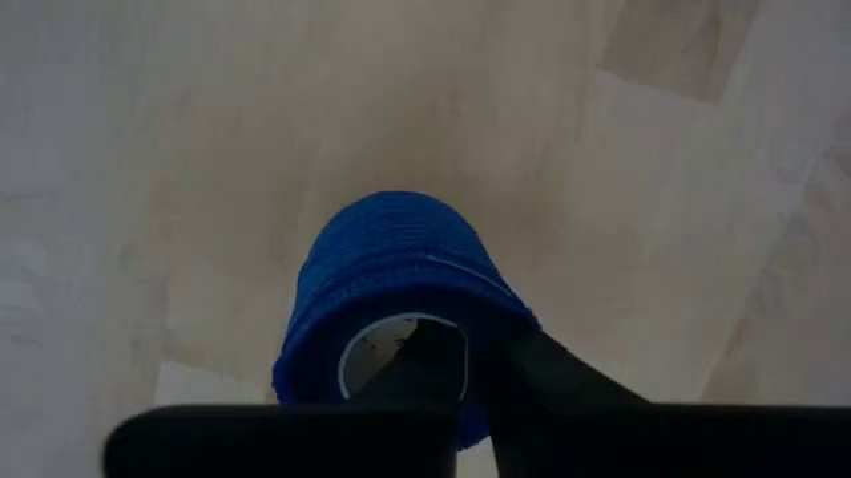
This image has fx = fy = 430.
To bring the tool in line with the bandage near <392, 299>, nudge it left.
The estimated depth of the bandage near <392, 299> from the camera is eight centimetres.
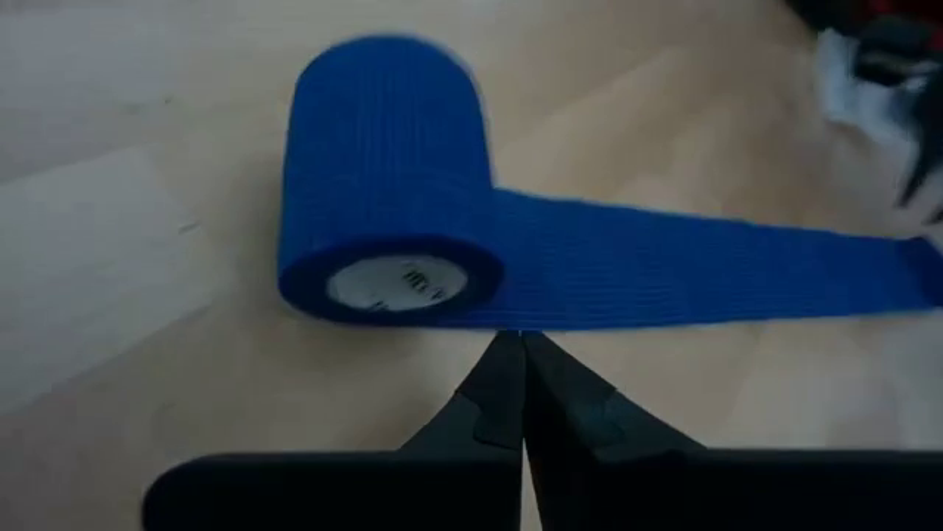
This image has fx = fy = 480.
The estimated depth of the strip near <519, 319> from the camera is fifteen centimetres.
